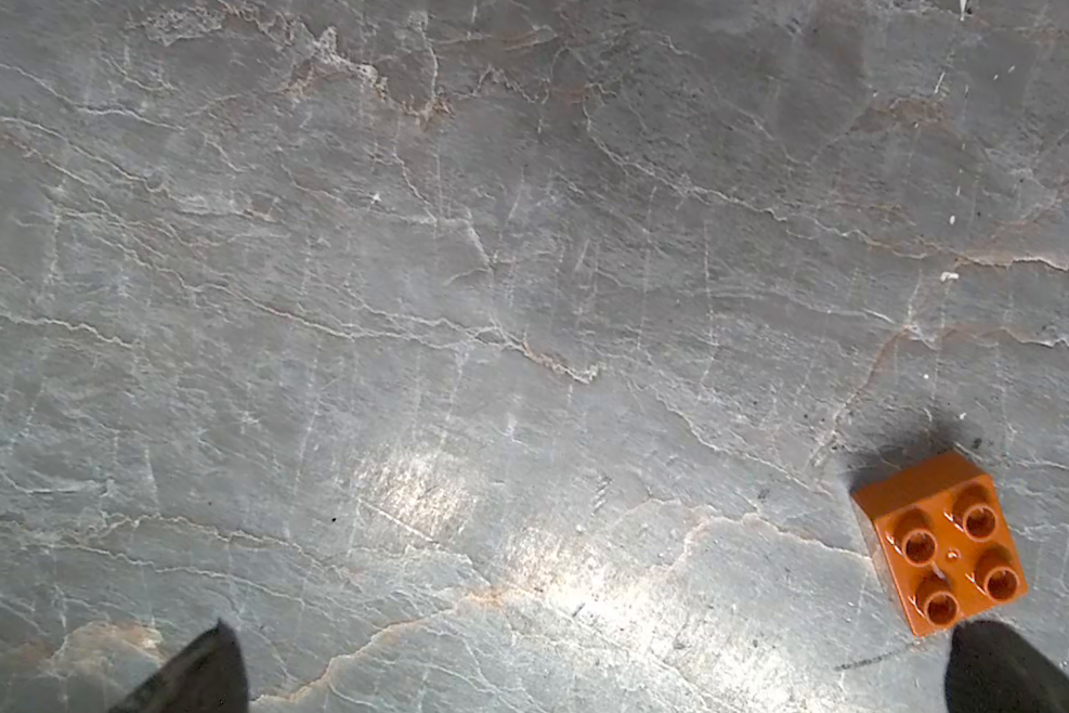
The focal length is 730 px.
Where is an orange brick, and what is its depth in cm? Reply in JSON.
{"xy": [936, 517], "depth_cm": 18.5}
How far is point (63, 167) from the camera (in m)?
0.198
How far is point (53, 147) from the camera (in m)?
0.197
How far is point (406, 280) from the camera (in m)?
0.200
